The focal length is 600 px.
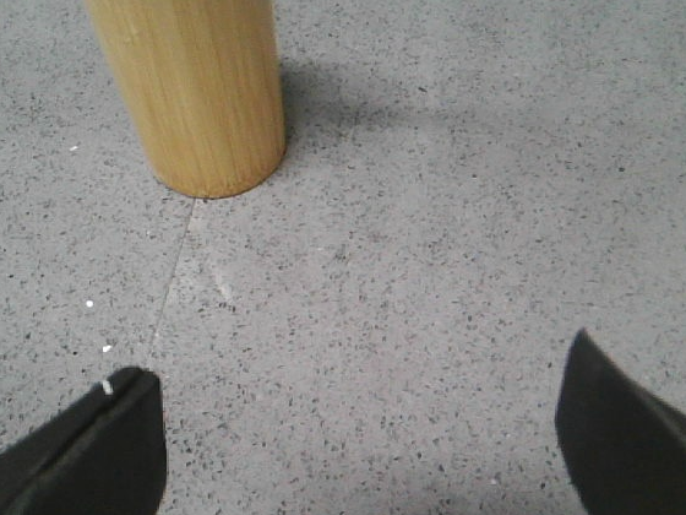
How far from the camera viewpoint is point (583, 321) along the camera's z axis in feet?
0.96

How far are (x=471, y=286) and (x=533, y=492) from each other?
0.10 meters

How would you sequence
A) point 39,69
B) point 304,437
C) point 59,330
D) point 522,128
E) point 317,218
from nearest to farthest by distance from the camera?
point 304,437 < point 59,330 < point 317,218 < point 522,128 < point 39,69

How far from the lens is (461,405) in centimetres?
27.2

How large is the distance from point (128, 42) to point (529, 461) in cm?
24.3

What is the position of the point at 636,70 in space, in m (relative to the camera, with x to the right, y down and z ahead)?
(0.189, -0.120, 0.387)

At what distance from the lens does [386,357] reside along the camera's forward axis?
28.5cm

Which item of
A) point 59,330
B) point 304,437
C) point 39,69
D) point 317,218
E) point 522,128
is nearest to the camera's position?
point 304,437

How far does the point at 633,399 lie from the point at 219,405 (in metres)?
0.21

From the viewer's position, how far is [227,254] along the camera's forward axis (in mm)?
316

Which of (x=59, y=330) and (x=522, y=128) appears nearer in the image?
(x=59, y=330)

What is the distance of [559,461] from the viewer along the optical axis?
0.26m

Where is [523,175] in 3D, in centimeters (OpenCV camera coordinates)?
(10.3, -4.6, 34.2)

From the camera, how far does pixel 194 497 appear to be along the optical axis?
0.833 feet

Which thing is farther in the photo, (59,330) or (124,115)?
(124,115)

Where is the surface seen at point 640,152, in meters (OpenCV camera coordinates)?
(0.172, -0.061, 0.350)

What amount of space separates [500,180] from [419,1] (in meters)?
0.17

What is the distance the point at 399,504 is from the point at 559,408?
0.505 ft

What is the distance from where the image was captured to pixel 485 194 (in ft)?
1.10

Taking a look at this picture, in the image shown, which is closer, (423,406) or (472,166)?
(423,406)

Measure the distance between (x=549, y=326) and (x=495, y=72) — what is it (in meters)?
0.18

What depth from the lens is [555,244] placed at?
1.039 ft

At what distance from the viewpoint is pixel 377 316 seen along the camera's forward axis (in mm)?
296
